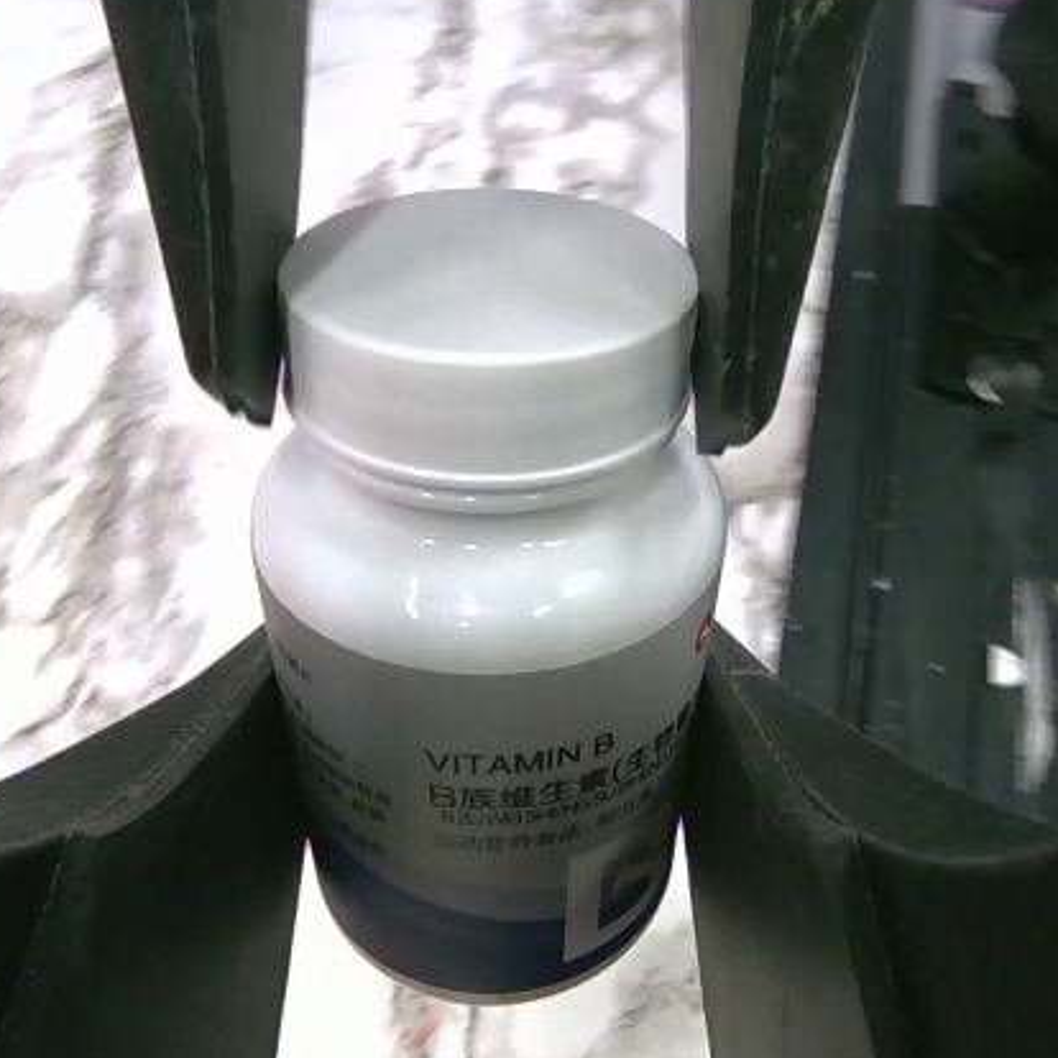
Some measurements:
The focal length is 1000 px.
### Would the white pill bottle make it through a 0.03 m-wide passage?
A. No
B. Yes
A. No

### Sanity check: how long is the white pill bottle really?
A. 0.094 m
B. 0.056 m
A. 0.094 m

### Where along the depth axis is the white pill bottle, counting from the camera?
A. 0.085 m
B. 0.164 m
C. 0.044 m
A. 0.085 m

